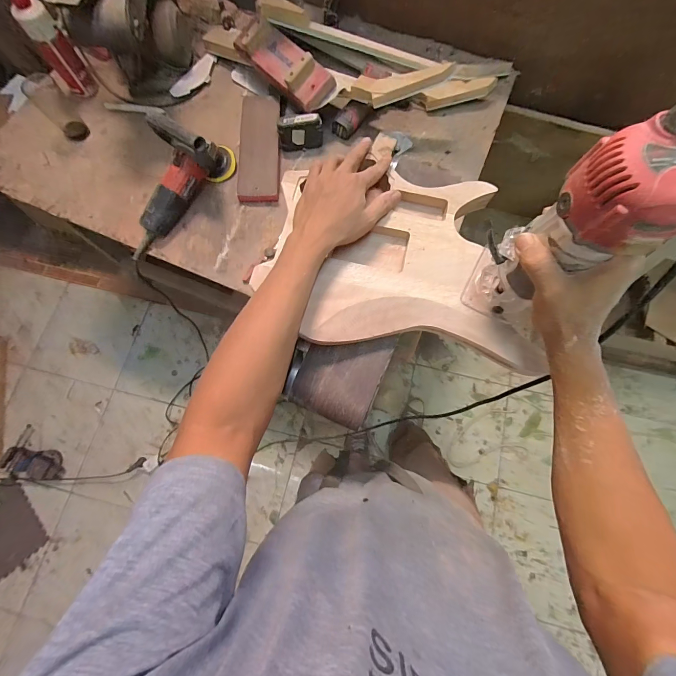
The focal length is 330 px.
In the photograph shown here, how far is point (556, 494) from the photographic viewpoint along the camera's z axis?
1.080 feet

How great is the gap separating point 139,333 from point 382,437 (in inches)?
45.00

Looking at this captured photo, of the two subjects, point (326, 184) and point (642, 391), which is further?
point (642, 391)

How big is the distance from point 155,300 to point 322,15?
1.207m

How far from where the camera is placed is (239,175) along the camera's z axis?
0.768 meters

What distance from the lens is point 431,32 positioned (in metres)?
0.904

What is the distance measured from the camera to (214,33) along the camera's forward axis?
33.85 inches

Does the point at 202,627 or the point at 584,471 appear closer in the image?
the point at 202,627

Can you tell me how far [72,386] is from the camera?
1377 millimetres

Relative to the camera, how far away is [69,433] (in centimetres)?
132.7

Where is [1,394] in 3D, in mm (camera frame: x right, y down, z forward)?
(-1348, 220, 1364)

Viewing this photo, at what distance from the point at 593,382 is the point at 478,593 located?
0.724 ft

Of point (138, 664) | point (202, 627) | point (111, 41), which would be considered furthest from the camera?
point (111, 41)

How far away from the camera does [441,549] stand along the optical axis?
13.96 inches

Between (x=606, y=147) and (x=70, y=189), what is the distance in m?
1.020

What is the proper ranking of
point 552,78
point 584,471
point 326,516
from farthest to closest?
point 552,78
point 326,516
point 584,471

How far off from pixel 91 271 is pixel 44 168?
845 mm

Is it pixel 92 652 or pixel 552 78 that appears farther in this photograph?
pixel 552 78

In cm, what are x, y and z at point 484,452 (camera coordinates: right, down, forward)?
(57.8, 44.0, 128.6)

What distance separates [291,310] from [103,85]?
100.1 centimetres

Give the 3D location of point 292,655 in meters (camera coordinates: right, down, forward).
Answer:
(-0.025, 0.175, 0.190)

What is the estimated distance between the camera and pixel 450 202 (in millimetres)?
429

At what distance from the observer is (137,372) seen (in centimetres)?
140.5
